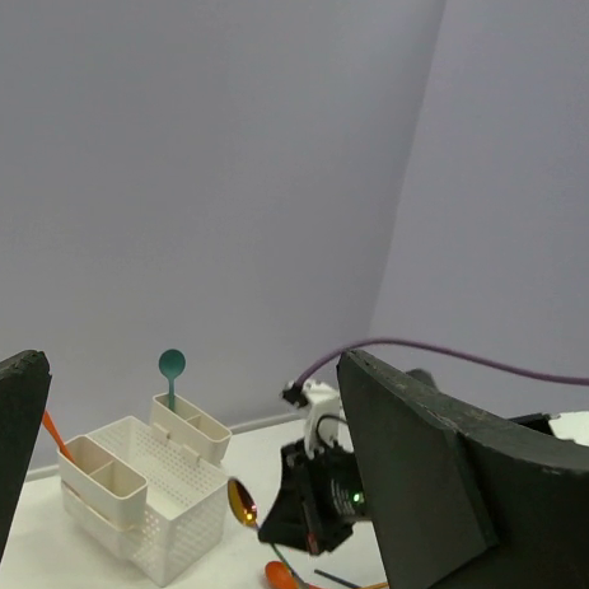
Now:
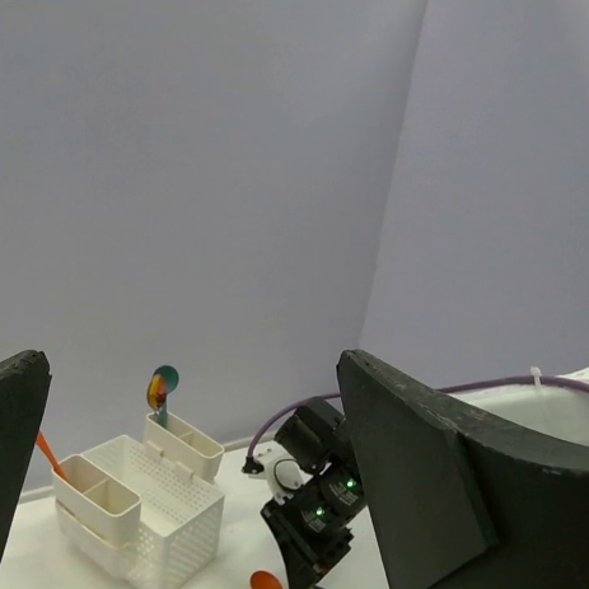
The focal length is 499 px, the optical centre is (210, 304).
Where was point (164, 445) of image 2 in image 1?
[171, 428]
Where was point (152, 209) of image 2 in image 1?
[162, 187]
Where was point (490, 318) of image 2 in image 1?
[505, 307]
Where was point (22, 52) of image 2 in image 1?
[31, 20]
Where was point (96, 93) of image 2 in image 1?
[107, 65]
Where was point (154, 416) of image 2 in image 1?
[161, 398]
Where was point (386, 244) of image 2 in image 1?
[400, 229]
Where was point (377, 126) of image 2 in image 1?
[395, 106]
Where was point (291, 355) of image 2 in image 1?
[300, 340]
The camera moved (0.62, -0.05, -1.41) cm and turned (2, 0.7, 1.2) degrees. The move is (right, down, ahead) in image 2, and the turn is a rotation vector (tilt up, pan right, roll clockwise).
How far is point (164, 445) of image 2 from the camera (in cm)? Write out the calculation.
In image 1: (171, 428)
Lens distortion: small
Without the rotation = (171, 428) rotated by (-2, -0.7, -1.2) degrees = (167, 448)
Parallax in x = 167 − 164 = 3 px, too small to triangulate
Depth by eye ≈ 70.8 cm
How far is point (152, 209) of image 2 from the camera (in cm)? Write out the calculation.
In image 1: (162, 187)
Lens distortion: small
Without the rotation = (162, 187) rotated by (-2, -0.7, -1.2) degrees = (154, 206)
Parallax in y = 206 − 209 = -3 px, too small to triangulate
Depth by eye ≈ 73.8 cm
